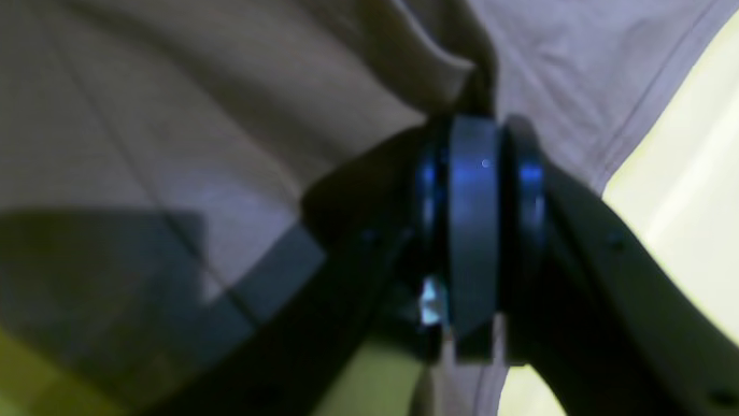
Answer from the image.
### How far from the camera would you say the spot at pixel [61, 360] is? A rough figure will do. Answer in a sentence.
From the lens, the spot at pixel [61, 360] is about 0.14 metres away.

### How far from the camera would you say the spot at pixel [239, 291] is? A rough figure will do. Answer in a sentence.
From the lens, the spot at pixel [239, 291] is about 0.14 metres away.

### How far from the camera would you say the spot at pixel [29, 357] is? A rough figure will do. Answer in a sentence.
From the lens, the spot at pixel [29, 357] is about 0.14 metres away.

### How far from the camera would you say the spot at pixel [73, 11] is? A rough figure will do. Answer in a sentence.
From the lens, the spot at pixel [73, 11] is about 0.12 metres away.

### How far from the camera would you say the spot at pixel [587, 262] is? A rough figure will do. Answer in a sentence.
From the lens, the spot at pixel [587, 262] is about 0.08 metres away.

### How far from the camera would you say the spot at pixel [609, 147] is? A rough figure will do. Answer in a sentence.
From the lens, the spot at pixel [609, 147] is about 0.20 metres away.

